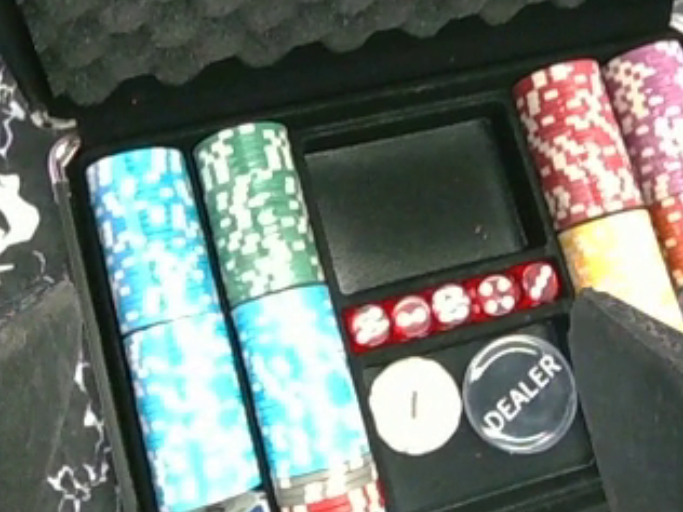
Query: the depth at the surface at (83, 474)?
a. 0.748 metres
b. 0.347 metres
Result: b
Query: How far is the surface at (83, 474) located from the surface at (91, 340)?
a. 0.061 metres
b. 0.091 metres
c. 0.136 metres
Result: a
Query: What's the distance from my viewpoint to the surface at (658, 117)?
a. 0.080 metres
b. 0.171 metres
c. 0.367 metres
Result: c
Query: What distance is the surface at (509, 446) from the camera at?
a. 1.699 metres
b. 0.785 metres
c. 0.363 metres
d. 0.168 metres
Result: c
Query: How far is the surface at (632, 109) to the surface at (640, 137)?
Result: 0.013 metres
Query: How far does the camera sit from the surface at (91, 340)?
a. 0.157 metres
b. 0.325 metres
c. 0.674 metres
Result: b
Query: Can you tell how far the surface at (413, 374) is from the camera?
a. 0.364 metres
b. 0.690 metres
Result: a
